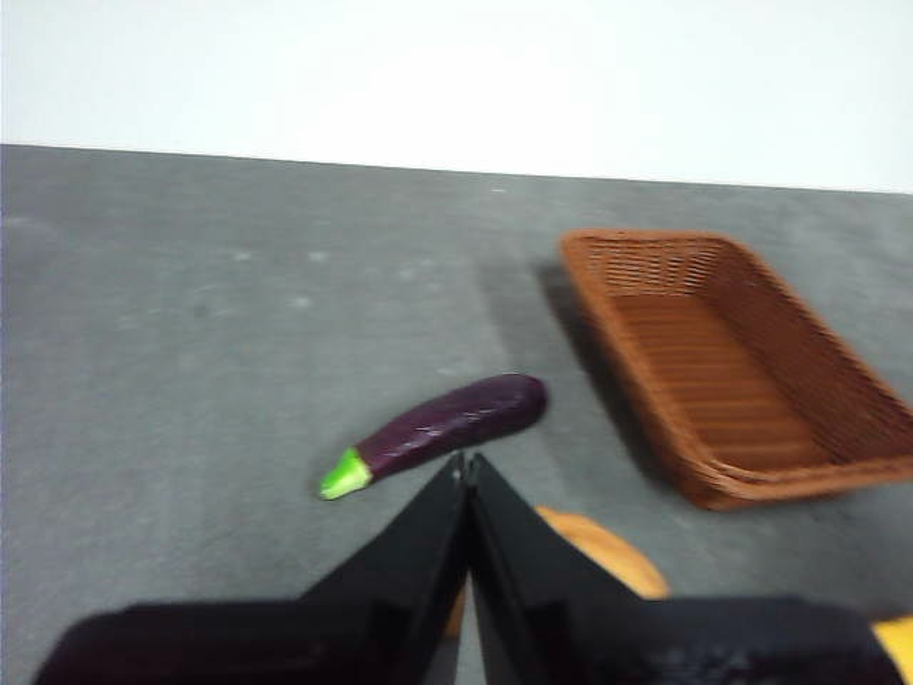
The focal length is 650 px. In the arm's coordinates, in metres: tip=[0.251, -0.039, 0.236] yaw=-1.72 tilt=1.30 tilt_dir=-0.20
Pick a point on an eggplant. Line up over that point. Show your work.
Eggplant: at (487, 410)
Going straight down, the gripper lands: below the image
Offset right in the image ≈ 0.045 m
Offset up in the image ≈ 0.228 m
Image right, in the arm's axes = (cos(yaw), sin(yaw)) = (cos(-1.72), sin(-1.72)) = (-0.149, -0.989)
Image up, in the arm's axes = (-sin(yaw), cos(yaw)) = (0.989, -0.149)
Move = offset right * image right + offset up * image up = 0.045 * (-0.149, -0.989) + 0.228 * (0.989, -0.149) = (0.219, -0.078) m
Target = tip + move = (0.251, -0.039) + (0.219, -0.078) = (0.470, -0.117) m
Distance to move = sqrt(0.219^2 + (-0.078)^2) = 0.232 m
Lined up before the move (within 0.02 m)? 0.232 >= 0.02, so no
